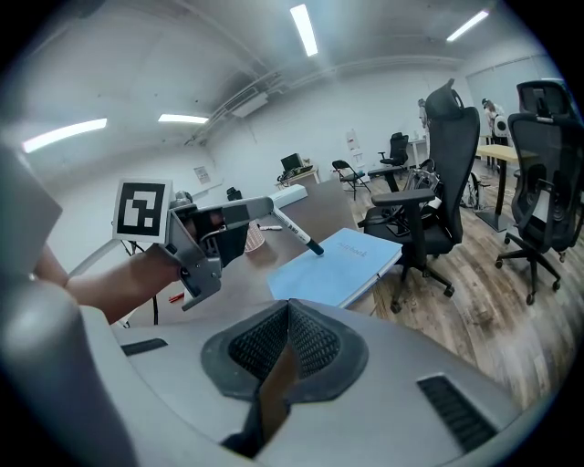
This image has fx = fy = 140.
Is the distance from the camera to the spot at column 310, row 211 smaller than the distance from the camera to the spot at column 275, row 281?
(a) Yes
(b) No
b
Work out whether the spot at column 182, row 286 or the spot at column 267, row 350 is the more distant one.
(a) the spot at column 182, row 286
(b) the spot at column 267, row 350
a
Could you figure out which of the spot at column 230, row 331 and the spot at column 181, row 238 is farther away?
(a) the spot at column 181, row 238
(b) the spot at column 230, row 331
a
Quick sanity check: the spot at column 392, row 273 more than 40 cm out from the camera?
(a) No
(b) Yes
b
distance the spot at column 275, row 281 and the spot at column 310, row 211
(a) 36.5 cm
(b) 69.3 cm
a
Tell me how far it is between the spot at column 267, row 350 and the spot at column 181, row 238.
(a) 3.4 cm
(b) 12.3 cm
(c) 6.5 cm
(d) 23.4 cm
b
